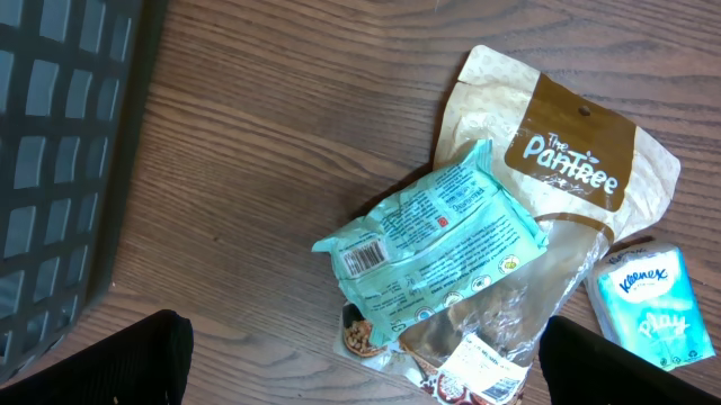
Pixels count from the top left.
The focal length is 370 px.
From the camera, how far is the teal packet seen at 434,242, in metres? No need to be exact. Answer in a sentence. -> From the lens, the teal packet seen at 434,242 is about 0.22 metres away.
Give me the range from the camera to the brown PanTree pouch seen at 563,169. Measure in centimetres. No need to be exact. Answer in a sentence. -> The brown PanTree pouch seen at 563,169 lies at roughly 21 centimetres from the camera.
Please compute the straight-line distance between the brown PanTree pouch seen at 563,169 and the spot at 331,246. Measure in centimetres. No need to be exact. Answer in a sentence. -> The brown PanTree pouch seen at 563,169 and the spot at 331,246 sit about 14 centimetres from each other.
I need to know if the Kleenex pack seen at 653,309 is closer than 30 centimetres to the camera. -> yep
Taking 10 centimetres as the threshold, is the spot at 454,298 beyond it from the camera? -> yep
